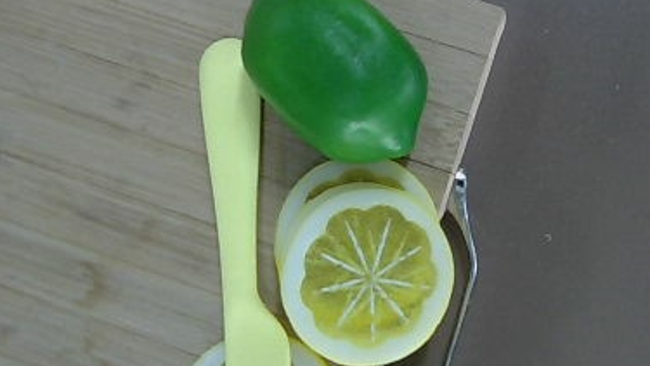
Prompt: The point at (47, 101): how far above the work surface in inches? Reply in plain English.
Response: Its height is 0.6 inches.

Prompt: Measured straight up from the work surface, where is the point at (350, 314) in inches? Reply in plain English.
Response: Its height is 1.3 inches.

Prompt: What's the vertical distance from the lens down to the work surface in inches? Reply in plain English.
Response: The camera is at 12.0 inches.

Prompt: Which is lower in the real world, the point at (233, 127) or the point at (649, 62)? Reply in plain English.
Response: The point at (649, 62) is lower.

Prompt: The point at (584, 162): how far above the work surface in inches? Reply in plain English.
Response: It's 0.0 inches up.

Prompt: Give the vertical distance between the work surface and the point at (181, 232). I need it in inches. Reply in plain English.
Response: Its height is 0.6 inches.

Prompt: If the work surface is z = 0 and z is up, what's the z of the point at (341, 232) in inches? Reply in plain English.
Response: Its height is 1.3 inches.

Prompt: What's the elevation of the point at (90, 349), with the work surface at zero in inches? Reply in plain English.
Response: It's 0.6 inches up.

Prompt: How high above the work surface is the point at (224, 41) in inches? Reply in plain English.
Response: It's 0.9 inches up.

